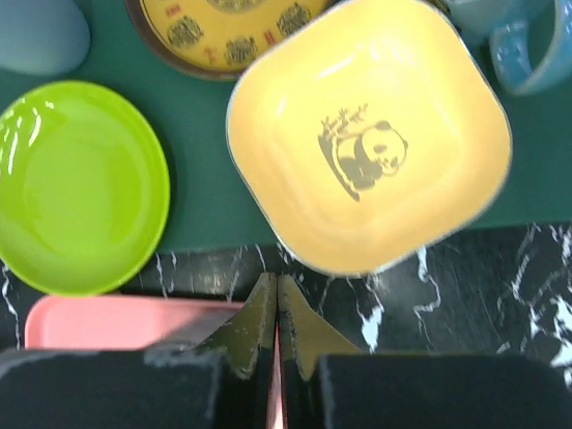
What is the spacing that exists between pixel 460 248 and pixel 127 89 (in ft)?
0.837

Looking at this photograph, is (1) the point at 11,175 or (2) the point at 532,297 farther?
(1) the point at 11,175

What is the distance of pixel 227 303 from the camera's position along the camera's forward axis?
28.2 cm

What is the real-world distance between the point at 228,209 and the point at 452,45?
0.169 m

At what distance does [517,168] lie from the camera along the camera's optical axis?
0.835 ft

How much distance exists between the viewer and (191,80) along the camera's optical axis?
0.286 meters

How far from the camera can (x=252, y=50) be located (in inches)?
10.78

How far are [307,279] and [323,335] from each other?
0.189m

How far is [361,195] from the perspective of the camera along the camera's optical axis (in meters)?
0.265

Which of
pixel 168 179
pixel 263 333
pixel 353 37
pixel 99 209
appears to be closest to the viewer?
pixel 263 333

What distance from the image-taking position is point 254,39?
0.898 feet

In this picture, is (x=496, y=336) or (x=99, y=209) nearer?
(x=496, y=336)

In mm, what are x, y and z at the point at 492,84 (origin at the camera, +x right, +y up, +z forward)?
(129, 81, 256)

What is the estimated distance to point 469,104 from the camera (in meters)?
0.229

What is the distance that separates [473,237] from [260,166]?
0.143 m

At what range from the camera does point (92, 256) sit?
0.292 m

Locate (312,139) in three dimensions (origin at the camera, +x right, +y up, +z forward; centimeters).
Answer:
(1.7, 4.9, 26.8)

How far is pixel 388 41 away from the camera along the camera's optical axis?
0.802ft

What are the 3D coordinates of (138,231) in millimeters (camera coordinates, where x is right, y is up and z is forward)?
(-105, -12, 285)

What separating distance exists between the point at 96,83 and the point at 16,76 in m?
0.068

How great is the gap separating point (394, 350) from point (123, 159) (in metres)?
0.230

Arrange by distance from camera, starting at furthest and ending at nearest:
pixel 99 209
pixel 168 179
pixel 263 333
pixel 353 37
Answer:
pixel 99 209
pixel 168 179
pixel 353 37
pixel 263 333

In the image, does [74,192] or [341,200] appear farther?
[74,192]
